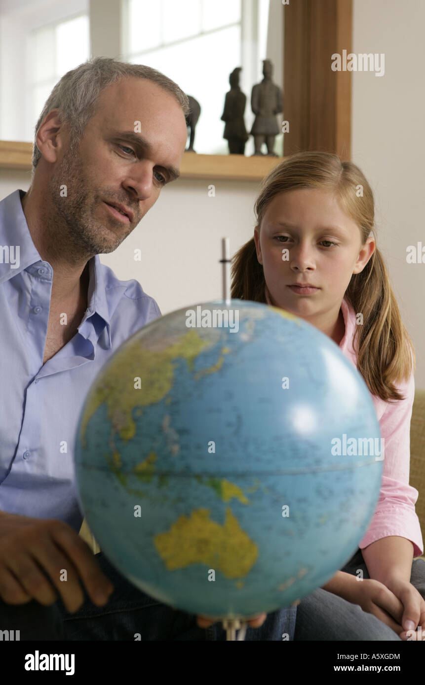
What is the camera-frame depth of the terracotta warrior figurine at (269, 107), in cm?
248.2
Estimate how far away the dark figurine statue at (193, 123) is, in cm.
238.7
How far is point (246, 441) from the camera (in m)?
0.613
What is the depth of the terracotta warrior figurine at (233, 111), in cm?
249.4
